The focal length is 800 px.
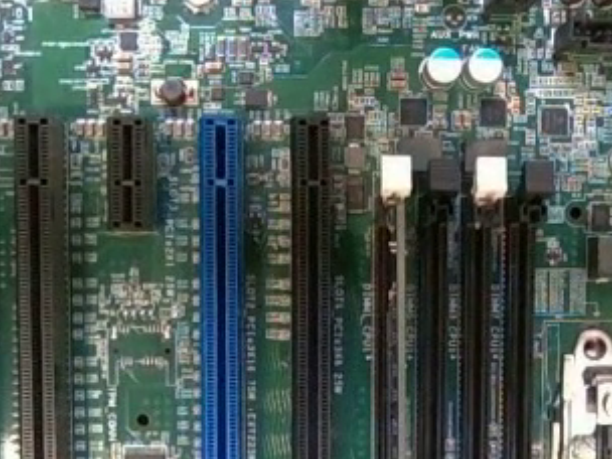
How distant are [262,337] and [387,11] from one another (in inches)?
3.22

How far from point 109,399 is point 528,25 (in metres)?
0.132

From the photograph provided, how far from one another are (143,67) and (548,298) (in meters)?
0.109

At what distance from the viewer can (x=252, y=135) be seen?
18.8 centimetres

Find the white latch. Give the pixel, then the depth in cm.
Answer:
[397,174], 17.0 cm

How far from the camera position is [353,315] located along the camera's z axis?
0.611ft

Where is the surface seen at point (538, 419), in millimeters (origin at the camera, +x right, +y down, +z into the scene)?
(56, 45, 184)

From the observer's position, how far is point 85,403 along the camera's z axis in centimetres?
18.7

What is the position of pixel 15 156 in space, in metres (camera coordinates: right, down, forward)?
(-0.065, -0.016, 0.182)

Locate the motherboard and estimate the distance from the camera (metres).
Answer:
[160,353], 0.186 metres

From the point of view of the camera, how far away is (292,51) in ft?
0.620

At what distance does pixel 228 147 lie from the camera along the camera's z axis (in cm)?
18.0

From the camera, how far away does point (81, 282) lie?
0.187m

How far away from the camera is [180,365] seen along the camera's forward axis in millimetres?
186

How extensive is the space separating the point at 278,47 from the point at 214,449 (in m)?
0.094

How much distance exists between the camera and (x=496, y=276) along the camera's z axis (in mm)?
185

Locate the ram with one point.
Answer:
[403, 413]
